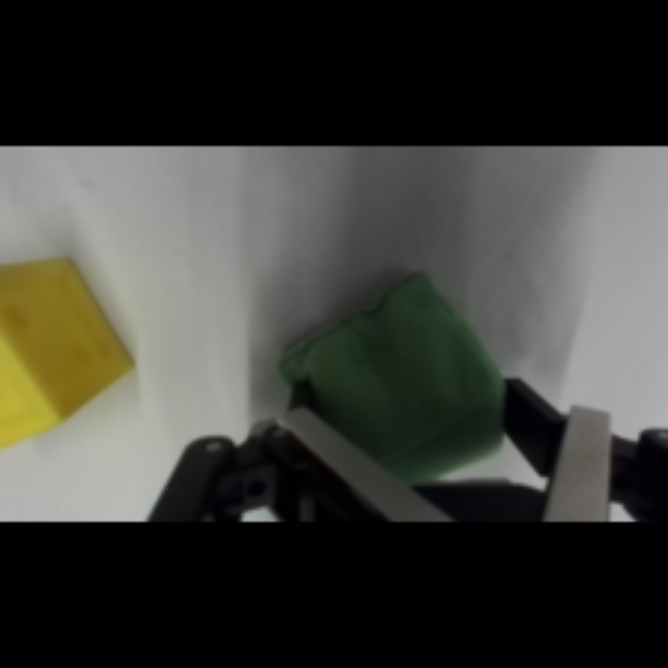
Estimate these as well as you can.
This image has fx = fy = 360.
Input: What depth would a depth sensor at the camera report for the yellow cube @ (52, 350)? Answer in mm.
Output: 127
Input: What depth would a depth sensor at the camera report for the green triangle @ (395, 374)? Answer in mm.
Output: 132
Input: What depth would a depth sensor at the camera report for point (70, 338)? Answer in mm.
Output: 136
